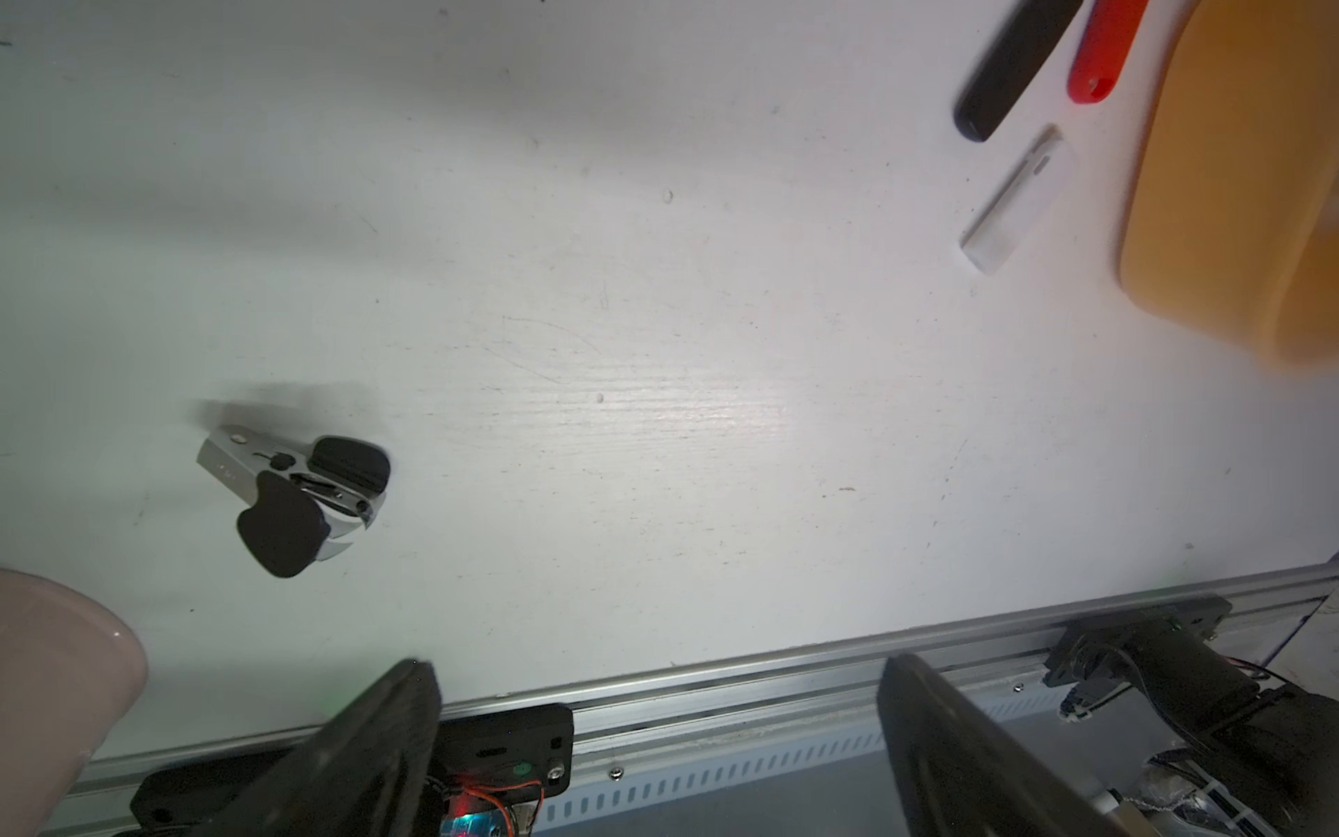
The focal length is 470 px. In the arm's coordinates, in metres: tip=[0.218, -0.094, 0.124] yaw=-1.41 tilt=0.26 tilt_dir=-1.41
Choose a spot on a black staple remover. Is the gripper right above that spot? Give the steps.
Black staple remover: pixel (297, 492)
Where the gripper would land: (593, 414)
Offset right in the image ≈ -0.095 m
Offset up in the image ≈ 0.004 m
Image right, in the arm's axes = (cos(yaw), sin(yaw)) = (cos(-1.41), sin(-1.41)) = (0.160, -0.987)
Image up, in the arm's axes = (-sin(yaw), cos(yaw)) = (0.987, 0.160)
Move = offset right × image right + offset up × image up = -0.095 × (0.160, -0.987) + 0.004 × (0.987, 0.160) = (-0.011, 0.094) m
New position = tip + move = (0.218, -0.094) + (-0.011, 0.094) = (0.207, 0.000) m
Length of the move = √((-0.011)² + 0.094²) = 0.095 m
Lined up (within 0.02 m)? 0.095 ≥ 0.02, so no
